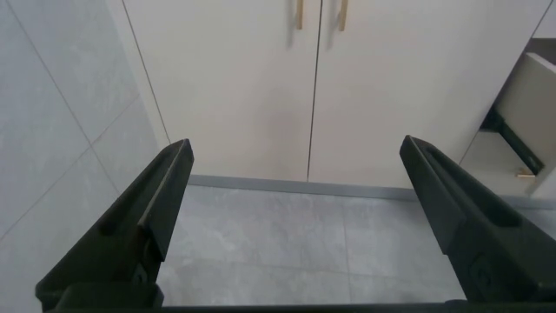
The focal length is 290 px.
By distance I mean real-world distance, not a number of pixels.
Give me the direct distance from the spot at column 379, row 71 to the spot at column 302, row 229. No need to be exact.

Roughly 51cm.

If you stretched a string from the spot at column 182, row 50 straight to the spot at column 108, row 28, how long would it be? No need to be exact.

Roughly 15cm.

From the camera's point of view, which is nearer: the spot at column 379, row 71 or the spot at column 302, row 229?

The spot at column 379, row 71.

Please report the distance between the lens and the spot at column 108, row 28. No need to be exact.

Roughly 58cm.

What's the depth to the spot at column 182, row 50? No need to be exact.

Roughly 63cm.

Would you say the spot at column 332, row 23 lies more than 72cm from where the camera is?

No.

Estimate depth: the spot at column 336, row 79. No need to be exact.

Roughly 65cm.

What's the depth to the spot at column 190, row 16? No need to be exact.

Roughly 58cm.

